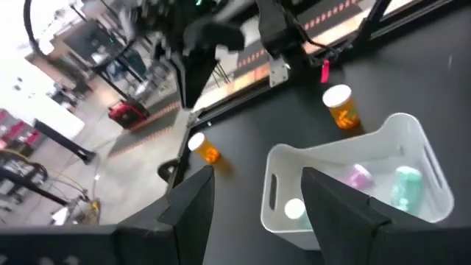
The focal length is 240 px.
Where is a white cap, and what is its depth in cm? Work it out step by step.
Position in the image: (337, 94)
Edge pixels: (324, 102), (349, 89)
Apparent size = √((349 - 324)² + (102 - 89)²) = 28 px
Actual size ≈ 4.3 cm
Distance from the camera = focal length · actual size / apparent size = 240 · 4.3 / 28 = 36.9 cm
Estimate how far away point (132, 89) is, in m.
4.577
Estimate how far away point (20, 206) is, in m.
4.112
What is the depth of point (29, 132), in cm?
457.8
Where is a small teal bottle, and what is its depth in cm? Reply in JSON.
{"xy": [406, 194], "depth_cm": 28.2}
